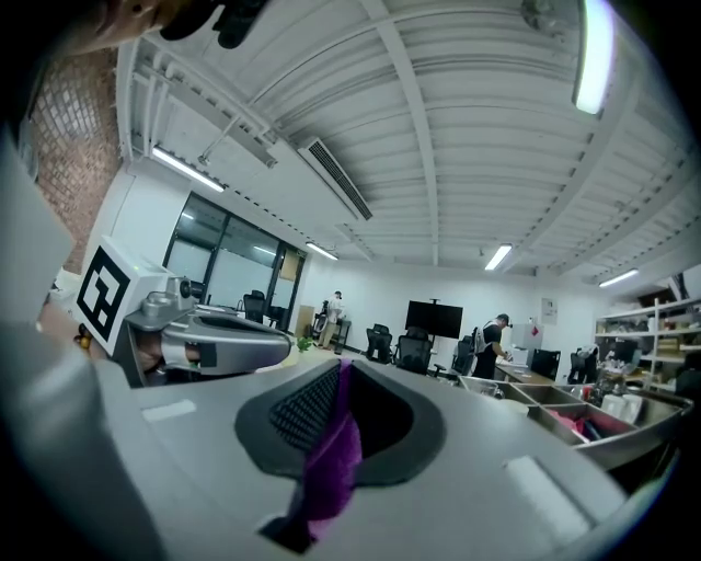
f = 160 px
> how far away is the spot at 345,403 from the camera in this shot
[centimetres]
9.3 cm
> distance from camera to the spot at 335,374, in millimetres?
96 mm
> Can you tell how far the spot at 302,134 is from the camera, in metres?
1.796 m
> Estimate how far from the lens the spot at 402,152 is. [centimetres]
178.3 cm
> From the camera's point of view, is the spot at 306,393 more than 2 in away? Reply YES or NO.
YES
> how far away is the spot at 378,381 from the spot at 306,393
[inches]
1.5 in
